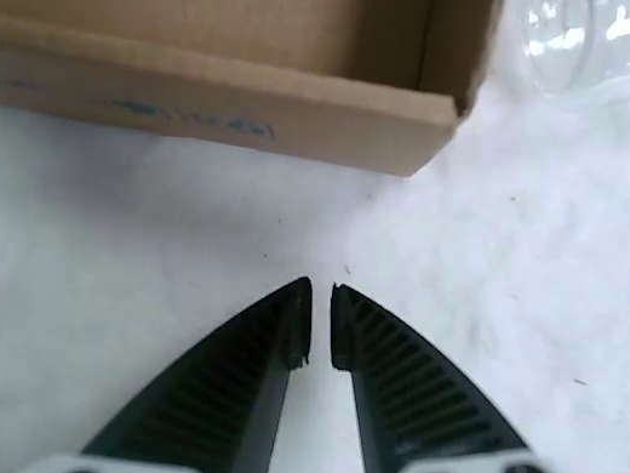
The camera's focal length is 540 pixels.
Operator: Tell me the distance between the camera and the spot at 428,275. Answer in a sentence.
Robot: The camera is separated from the spot at 428,275 by 162 mm.
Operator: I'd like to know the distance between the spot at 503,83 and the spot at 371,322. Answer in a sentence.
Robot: The direct distance between the spot at 503,83 and the spot at 371,322 works out to 88 mm.
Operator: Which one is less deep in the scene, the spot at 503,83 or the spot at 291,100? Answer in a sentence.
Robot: For the spot at 503,83 versus the spot at 291,100, closer to the camera is the spot at 291,100.
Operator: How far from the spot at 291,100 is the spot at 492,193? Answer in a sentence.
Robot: The straight-line distance between the spot at 492,193 and the spot at 291,100 is 86 mm.
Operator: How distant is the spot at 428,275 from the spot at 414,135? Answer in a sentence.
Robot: distance from the spot at 414,135 to the spot at 428,275 is roughly 64 mm
